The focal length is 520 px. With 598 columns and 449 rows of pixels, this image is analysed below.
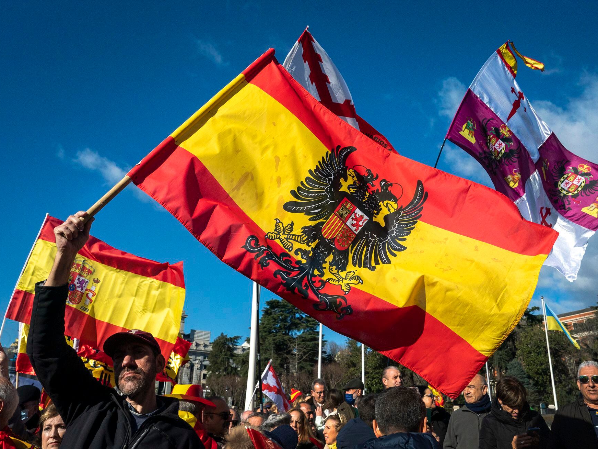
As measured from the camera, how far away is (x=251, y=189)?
15.5ft

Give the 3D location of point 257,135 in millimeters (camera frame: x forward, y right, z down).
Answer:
(4848, -387, -819)

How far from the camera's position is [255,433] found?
12.0 ft

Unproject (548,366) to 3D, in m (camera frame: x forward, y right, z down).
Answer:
(55.48, 26.22, 14.86)

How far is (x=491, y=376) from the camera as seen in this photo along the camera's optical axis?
195ft

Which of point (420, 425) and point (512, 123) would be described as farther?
point (512, 123)

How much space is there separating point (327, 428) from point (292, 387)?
51.5 meters

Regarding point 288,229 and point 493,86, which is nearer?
point 288,229

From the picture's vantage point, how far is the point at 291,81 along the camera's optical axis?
5.09 meters

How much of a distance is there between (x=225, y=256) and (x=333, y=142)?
1.61 metres

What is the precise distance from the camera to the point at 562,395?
53356mm

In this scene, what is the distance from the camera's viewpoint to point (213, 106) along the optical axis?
15.2ft

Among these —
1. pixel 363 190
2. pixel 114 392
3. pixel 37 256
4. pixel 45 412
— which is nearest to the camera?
pixel 114 392

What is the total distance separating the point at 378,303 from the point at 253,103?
7.10ft

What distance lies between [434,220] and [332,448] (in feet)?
10.5

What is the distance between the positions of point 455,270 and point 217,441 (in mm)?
2943

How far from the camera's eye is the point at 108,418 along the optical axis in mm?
2918

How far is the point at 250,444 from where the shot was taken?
3868mm

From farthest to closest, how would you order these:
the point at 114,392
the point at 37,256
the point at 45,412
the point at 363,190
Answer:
the point at 37,256
the point at 363,190
the point at 45,412
the point at 114,392

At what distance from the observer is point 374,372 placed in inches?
2046

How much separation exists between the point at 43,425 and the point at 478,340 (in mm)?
3784

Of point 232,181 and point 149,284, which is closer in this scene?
point 232,181

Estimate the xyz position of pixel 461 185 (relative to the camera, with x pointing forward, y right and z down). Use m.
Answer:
(5.26, 1.62, -0.39)
